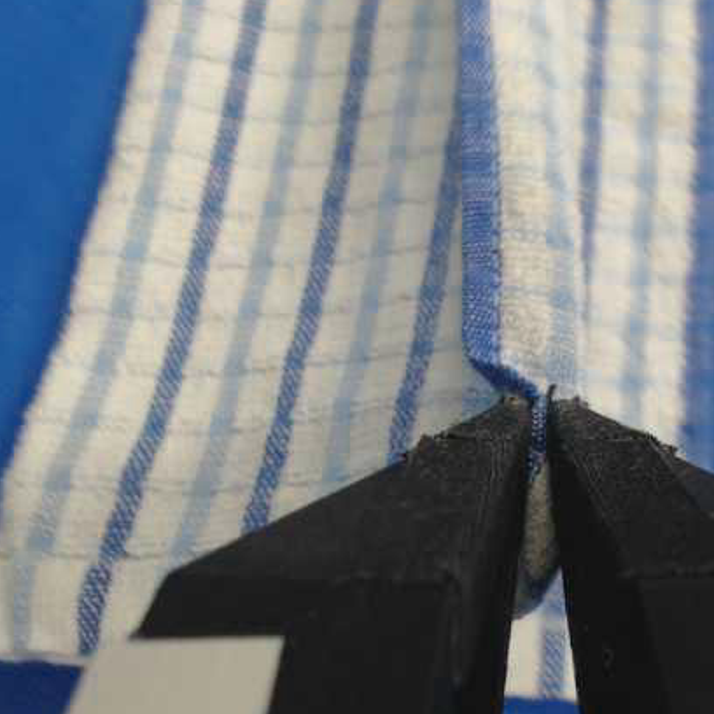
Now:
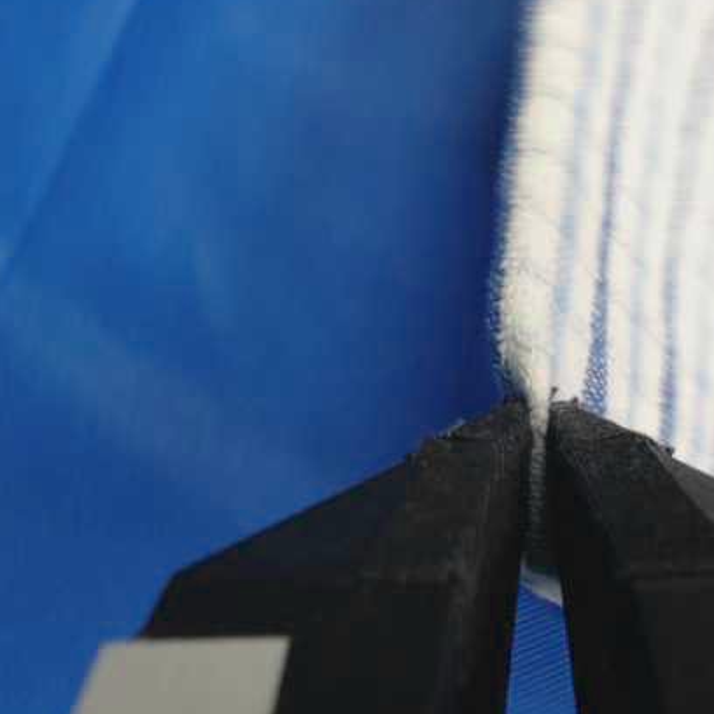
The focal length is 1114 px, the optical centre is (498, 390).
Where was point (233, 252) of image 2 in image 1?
out of view
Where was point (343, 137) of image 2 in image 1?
out of view
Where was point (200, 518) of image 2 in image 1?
out of view
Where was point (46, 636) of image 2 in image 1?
out of view
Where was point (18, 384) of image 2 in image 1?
out of view
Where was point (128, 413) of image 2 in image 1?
out of view
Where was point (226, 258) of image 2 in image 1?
out of view
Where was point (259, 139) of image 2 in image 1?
out of view
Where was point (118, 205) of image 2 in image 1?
out of view
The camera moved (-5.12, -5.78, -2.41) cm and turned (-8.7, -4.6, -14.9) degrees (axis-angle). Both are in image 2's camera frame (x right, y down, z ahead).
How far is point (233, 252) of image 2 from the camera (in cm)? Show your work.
In image 1: out of view, so can't triangulate
Estimated depth ≈ 25.9 cm
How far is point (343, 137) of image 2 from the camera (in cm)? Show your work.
In image 1: out of view, so can't triangulate
Estimated depth ≈ 26.5 cm
